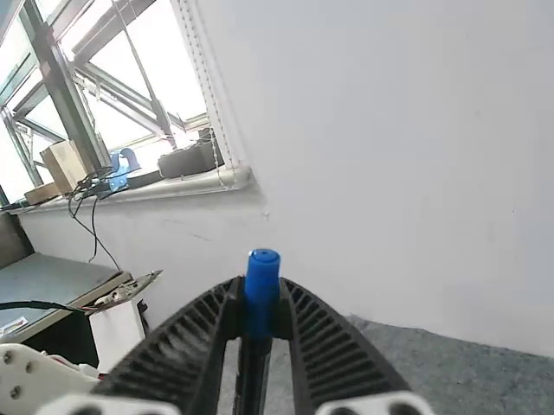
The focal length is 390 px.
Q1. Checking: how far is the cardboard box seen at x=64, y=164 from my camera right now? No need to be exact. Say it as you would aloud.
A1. One hundred forty-two centimetres

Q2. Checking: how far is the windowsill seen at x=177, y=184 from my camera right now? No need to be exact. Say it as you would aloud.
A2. Eighty-eight centimetres

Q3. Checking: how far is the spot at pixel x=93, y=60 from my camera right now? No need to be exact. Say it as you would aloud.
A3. One hundred nineteen centimetres

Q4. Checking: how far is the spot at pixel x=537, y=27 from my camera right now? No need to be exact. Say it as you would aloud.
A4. Thirty-seven centimetres

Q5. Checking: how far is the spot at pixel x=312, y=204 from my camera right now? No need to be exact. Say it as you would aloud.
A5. Sixty-five centimetres

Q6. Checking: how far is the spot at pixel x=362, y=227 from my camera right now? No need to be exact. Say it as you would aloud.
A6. Sixty centimetres

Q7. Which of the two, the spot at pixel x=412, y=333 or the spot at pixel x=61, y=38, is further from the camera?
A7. The spot at pixel x=61, y=38

